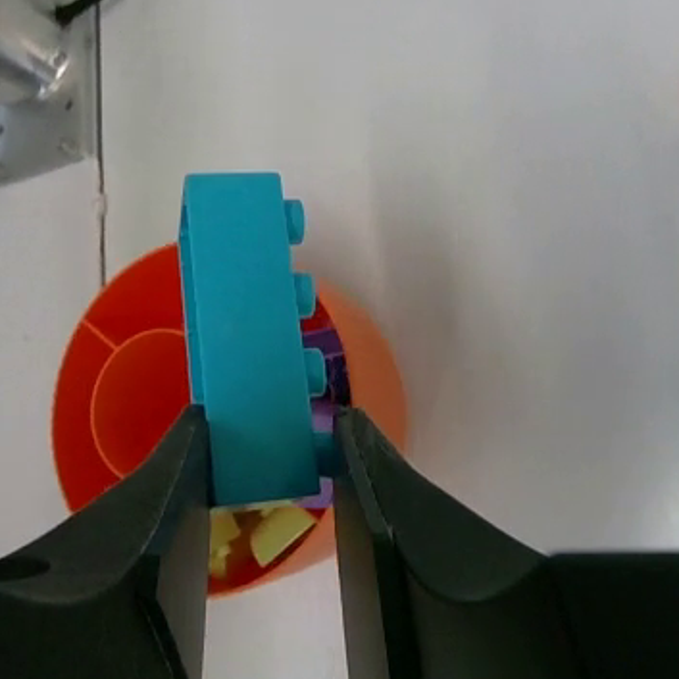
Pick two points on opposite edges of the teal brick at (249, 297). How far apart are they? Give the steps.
Physical span ≈ 6.2 cm
Edges: (239, 173), (267, 501)
Span in the image = √((267 − 239)² + (501 − 173)²) = 329 px
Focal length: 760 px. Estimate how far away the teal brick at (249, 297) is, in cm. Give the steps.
Distance = focal length × physical span ÷ span in the image = 760 × 6.2 ÷ 329 = 14.3 cm
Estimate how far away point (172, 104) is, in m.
0.468
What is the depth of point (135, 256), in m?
0.458
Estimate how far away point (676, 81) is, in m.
0.344
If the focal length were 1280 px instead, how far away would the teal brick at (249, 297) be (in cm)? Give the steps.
Distance = focal length × physical span ÷ span in the image = 1280 × 6.2 ÷ 329 = 24.1 cm
